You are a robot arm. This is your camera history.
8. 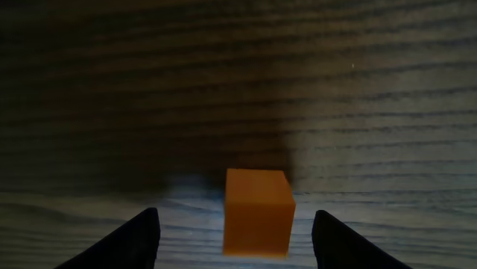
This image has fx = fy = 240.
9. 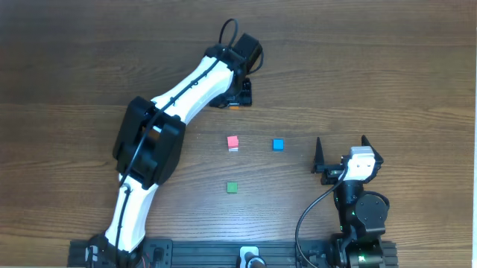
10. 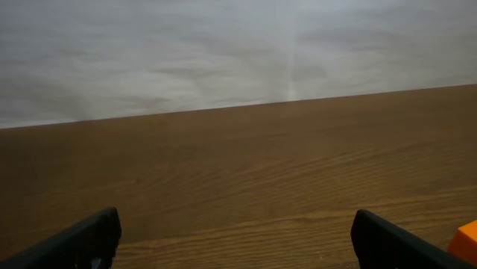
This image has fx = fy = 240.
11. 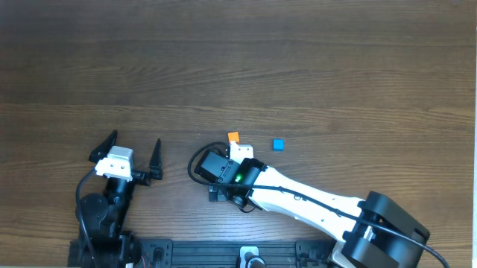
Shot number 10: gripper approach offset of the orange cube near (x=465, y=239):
90 mm
